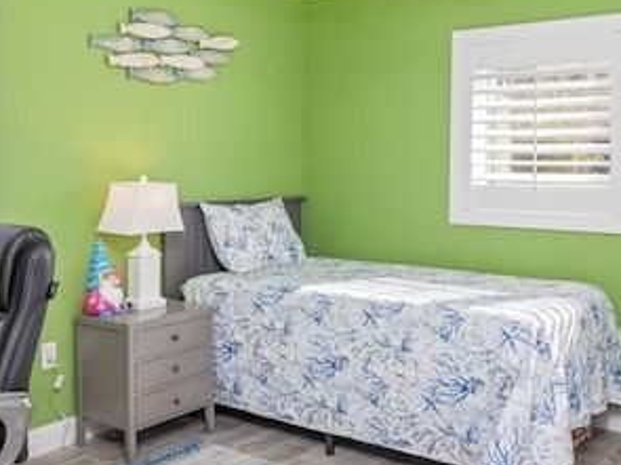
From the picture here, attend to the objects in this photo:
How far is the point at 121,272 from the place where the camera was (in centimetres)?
400

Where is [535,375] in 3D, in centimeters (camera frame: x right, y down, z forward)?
(87, 55, 284)

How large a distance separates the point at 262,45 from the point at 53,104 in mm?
1537

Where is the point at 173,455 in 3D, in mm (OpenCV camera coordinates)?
(-624, 1028, 3556)

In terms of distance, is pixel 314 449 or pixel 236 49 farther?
pixel 236 49

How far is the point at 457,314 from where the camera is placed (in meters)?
3.09

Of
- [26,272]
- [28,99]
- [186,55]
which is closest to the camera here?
[26,272]

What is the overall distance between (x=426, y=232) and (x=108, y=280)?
73.3 inches

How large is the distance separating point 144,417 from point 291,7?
2.82 meters

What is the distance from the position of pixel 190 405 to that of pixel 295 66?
94.2 inches

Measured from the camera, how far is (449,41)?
4.34 meters

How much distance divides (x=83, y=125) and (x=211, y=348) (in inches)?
50.2

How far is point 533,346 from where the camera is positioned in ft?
9.38

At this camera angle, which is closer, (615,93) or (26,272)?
(26,272)

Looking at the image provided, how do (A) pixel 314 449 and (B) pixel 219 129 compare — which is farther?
(B) pixel 219 129

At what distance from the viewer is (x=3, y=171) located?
3492 mm

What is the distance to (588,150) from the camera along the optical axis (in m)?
3.83

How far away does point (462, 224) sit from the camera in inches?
170

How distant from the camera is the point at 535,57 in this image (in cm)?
399

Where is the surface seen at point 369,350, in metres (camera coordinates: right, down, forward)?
(0.27, 0.52, 3.34)

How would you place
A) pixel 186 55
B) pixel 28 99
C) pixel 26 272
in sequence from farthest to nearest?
pixel 186 55 → pixel 28 99 → pixel 26 272

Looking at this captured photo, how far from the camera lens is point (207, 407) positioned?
385 centimetres

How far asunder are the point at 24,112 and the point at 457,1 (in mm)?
2414
